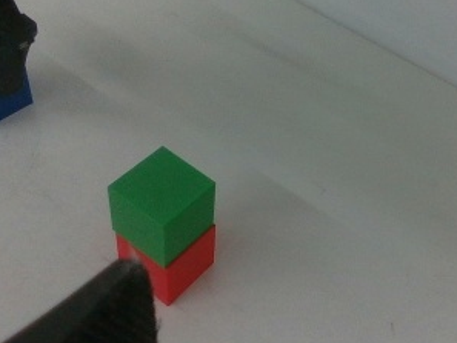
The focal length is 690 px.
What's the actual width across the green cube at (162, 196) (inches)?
Close to 2.8 in.
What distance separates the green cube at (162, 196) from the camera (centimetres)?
Roughly 46.2 cm from the viewpoint.
